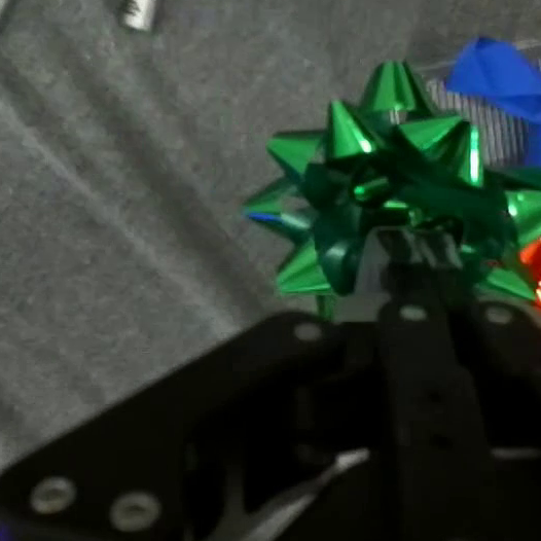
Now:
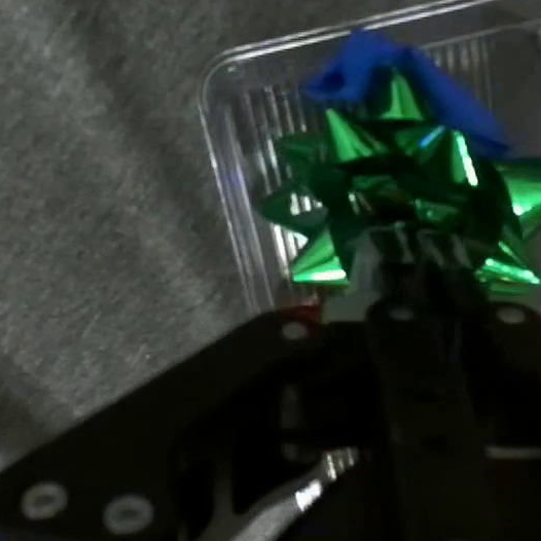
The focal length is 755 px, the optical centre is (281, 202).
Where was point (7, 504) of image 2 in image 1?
on the gripper
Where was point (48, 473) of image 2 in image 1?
on the gripper
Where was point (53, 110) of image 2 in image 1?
[303, 101]
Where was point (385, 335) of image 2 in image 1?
on the gripper
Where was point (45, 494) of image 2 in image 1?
on the gripper
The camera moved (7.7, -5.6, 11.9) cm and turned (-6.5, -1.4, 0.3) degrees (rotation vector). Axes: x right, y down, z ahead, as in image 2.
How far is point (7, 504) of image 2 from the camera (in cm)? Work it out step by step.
Same point in image 1: it moves with the camera, so can't triangulate
Estimated depth ≈ 8.3 cm
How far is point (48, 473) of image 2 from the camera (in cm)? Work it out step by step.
Same point in image 1: it moves with the camera, so can't triangulate
Estimated depth ≈ 8.8 cm
